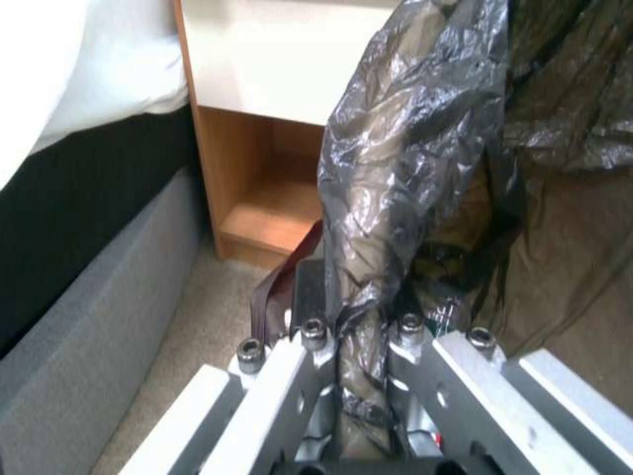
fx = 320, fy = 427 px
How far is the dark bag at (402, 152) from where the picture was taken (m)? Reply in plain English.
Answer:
The dark bag at (402, 152) has a depth from the camera of 0.10 meters.
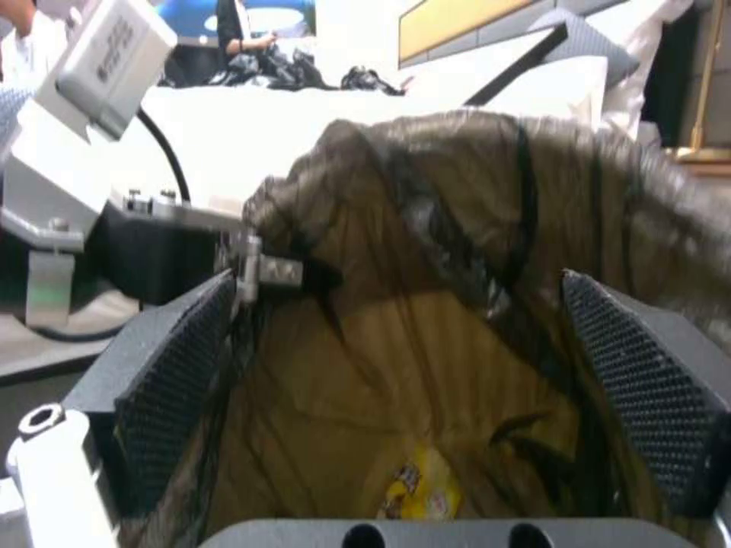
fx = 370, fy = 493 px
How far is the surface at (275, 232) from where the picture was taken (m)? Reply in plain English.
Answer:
The surface at (275, 232) has a depth from the camera of 0.19 meters.
